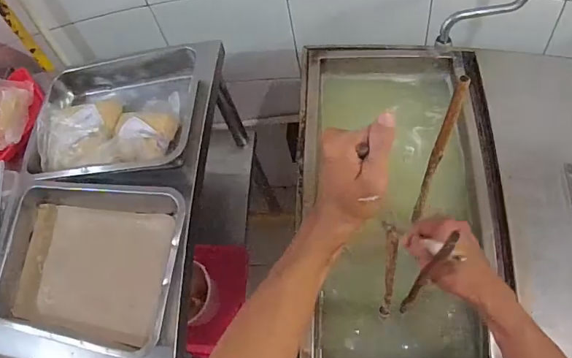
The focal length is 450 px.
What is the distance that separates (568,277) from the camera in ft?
1.909

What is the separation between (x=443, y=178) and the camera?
745mm

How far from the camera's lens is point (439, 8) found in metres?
0.853

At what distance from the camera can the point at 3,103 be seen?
0.833 metres

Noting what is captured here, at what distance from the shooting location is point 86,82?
927 millimetres

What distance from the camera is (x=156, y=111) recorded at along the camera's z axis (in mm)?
787

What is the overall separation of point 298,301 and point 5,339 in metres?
0.592

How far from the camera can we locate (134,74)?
2.815ft

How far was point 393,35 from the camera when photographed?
90.7cm

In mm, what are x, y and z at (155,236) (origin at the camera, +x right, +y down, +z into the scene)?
(-217, 91, 719)

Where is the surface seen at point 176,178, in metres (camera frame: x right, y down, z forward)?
(-0.186, -0.004, 0.749)

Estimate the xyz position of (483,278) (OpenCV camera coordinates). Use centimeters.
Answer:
(21.6, 10.4, 44.8)

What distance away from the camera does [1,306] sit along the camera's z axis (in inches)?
26.98
